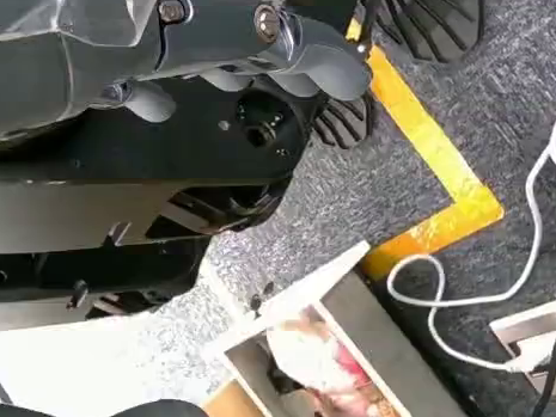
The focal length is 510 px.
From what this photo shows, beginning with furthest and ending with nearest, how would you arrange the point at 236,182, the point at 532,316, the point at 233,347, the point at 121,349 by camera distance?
the point at 121,349, the point at 233,347, the point at 532,316, the point at 236,182

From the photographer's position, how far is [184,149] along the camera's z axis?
28.2cm

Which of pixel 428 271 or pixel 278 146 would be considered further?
pixel 428 271

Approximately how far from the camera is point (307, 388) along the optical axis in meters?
0.91

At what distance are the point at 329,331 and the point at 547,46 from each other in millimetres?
534

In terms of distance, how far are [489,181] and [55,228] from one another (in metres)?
0.55

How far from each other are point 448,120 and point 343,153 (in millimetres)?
171

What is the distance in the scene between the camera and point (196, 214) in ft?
1.03

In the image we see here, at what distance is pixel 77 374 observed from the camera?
2.11 m

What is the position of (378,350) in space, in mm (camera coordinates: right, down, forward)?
(148, 212, 773)

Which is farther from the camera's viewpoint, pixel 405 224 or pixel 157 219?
pixel 405 224

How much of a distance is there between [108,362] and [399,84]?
1.55 metres

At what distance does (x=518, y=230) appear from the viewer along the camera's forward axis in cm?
67.4

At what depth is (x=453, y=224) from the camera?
28.53 inches

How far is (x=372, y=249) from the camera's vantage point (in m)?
0.83

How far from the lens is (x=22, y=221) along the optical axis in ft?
0.86

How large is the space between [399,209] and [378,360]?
8.83 inches

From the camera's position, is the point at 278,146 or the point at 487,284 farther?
the point at 487,284

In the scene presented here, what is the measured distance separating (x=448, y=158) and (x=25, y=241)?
1.816 feet

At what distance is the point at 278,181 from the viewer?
319mm

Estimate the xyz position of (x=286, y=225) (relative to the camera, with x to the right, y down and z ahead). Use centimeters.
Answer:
(1.3, 3.1, 93.9)

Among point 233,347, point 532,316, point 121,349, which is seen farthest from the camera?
point 121,349

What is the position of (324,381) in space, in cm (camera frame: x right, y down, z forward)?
(7.8, 29.5, 87.3)
